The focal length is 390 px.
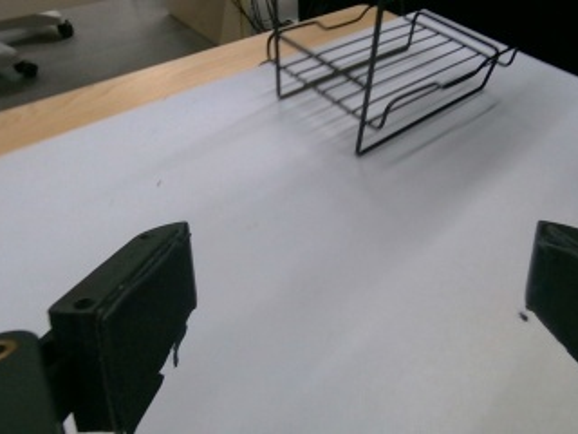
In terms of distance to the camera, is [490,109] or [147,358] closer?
[147,358]

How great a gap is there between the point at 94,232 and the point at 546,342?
287mm

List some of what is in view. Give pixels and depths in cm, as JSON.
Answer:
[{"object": "rack", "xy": [387, 69], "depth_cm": 42.5}]

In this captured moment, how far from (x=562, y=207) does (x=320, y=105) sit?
22.4 cm

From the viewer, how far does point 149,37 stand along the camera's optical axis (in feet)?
5.860

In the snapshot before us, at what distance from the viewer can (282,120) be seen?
1.160 feet

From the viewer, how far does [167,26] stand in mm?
1866

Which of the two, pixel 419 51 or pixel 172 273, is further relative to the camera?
pixel 419 51

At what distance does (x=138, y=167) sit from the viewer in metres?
0.307

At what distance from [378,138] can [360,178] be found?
57mm

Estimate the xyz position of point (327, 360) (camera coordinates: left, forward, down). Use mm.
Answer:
(-21, 208, 77)

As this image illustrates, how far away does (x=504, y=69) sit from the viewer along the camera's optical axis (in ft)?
1.438

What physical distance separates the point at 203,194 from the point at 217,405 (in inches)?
5.79

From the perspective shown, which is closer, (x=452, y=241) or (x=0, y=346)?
(x=0, y=346)

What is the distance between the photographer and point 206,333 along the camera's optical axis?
0.218 m

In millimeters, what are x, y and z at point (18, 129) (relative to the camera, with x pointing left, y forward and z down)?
(235, 359, -77)

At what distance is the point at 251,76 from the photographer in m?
0.403

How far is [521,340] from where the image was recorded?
8.50 inches
